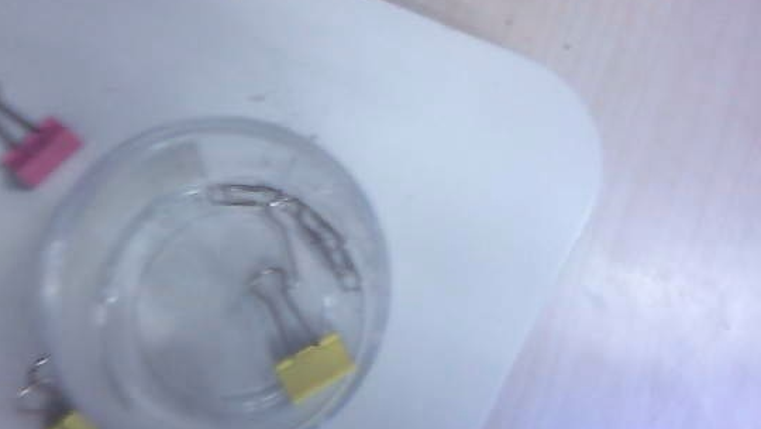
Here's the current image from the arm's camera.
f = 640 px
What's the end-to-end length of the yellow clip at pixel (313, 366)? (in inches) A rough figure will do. About 1 in.
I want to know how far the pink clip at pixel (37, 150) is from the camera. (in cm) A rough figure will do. About 24 cm.
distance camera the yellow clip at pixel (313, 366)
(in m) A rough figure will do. About 0.23 m.
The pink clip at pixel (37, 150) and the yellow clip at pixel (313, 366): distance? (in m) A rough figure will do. About 0.13 m.
